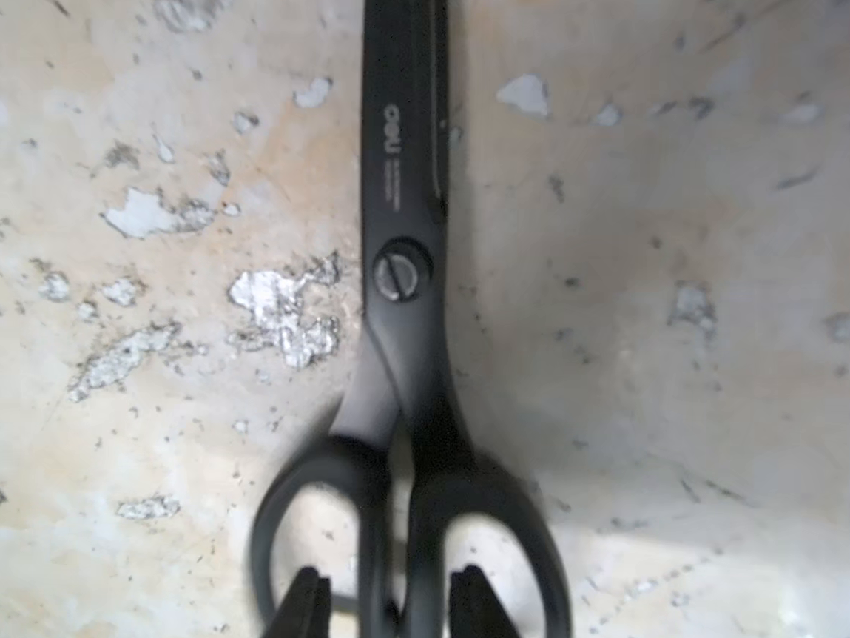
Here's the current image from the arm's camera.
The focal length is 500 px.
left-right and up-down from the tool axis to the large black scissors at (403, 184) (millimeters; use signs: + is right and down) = [7, -69]
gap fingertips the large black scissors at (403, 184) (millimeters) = 72
